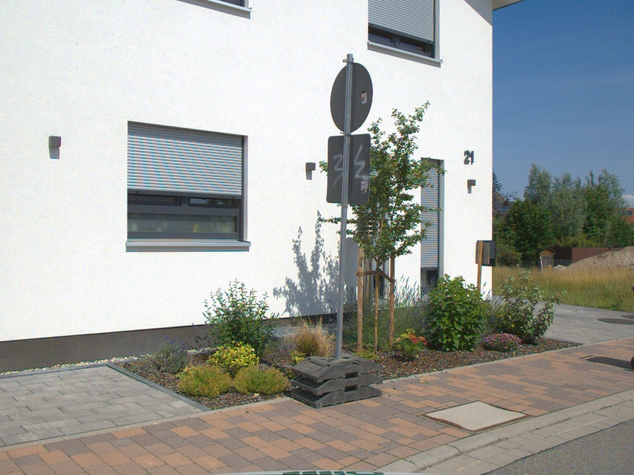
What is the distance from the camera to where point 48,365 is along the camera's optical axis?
686 cm

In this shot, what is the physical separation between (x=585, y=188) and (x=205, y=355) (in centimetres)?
6880

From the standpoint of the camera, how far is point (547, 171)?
73.9 m

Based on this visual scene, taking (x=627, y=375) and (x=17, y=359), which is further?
(x=627, y=375)

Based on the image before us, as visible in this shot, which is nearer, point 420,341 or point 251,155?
point 420,341

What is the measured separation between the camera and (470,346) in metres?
8.44

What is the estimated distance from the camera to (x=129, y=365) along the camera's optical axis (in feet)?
22.9

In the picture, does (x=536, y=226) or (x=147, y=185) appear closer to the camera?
(x=147, y=185)

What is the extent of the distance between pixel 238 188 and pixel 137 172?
4.73 feet

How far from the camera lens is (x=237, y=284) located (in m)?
8.27

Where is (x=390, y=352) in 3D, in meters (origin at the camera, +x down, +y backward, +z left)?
(1.38, -8.10, -0.93)

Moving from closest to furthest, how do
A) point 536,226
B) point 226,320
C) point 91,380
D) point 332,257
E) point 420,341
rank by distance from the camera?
point 91,380 → point 226,320 → point 420,341 → point 332,257 → point 536,226

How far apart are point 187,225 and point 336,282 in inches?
98.3

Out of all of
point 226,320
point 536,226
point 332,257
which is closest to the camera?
point 226,320

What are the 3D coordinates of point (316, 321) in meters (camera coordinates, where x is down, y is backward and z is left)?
(1.14, -9.13, 0.01)

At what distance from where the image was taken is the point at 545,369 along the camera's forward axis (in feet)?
24.1

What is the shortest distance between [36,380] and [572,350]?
21.5 ft

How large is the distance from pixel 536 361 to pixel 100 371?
504 cm

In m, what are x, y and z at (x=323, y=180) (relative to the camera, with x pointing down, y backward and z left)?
(-0.79, -9.35, -0.10)

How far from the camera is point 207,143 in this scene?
827 centimetres

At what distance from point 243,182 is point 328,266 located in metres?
1.82

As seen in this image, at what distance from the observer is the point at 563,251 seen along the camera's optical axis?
63101 millimetres

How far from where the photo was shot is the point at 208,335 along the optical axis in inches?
317
